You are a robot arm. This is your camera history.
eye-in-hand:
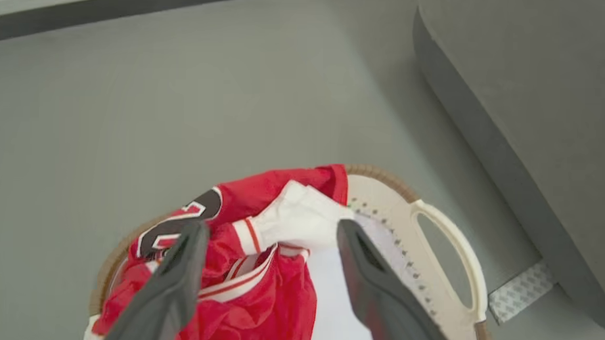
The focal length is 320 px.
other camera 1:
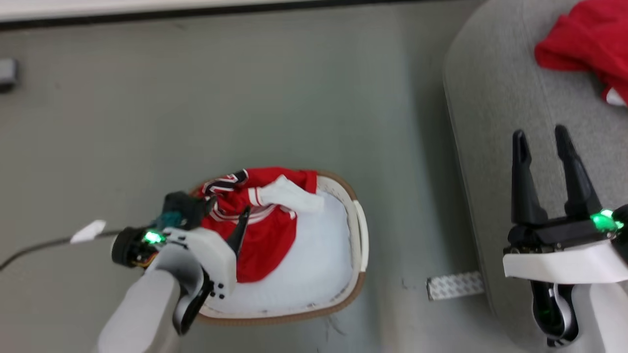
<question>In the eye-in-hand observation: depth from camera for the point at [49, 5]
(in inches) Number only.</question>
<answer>17.1</answer>
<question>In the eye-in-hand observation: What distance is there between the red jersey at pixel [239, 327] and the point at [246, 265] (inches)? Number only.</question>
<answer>2.0</answer>
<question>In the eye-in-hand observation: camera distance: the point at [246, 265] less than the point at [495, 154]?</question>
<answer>Yes.</answer>
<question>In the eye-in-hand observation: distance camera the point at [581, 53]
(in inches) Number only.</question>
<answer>13.8</answer>
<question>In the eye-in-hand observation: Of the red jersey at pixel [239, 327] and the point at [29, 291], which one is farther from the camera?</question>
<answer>point at [29, 291]</answer>
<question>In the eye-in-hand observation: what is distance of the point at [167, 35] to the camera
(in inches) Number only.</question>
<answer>20.9</answer>
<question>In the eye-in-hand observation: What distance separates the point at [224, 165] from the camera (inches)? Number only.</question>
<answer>17.7</answer>
